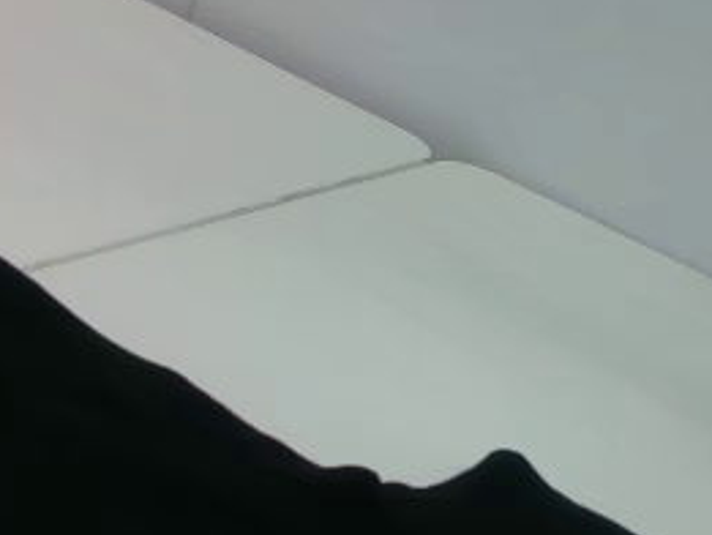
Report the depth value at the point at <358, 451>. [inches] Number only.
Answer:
21.6
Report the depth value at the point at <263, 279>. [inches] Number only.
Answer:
25.7
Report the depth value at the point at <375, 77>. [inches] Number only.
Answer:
36.1
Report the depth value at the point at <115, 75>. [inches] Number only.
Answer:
32.4
